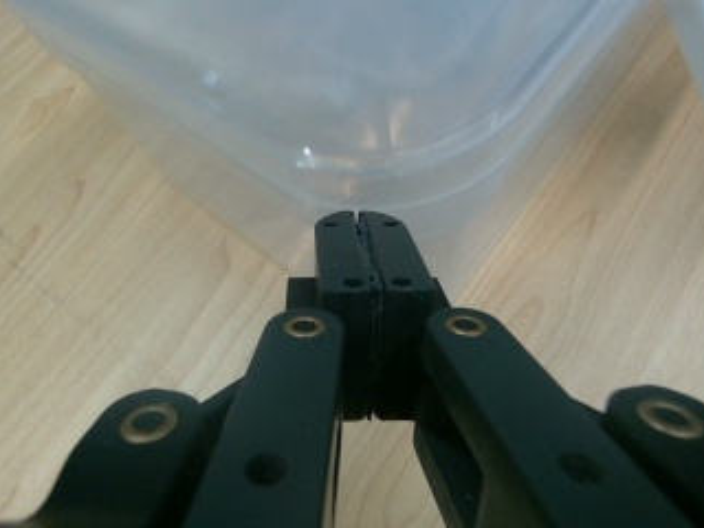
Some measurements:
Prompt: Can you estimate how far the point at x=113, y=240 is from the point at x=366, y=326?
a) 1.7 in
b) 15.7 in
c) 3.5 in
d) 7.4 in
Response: d

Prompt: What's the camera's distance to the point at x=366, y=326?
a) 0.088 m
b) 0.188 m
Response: a

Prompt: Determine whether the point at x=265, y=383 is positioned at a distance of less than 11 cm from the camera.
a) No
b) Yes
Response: b

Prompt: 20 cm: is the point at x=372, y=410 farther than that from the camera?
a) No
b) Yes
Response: a

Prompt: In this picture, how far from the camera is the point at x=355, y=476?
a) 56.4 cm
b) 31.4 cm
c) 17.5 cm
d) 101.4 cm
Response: c

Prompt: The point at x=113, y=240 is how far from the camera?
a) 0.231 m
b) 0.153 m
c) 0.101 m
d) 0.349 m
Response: a

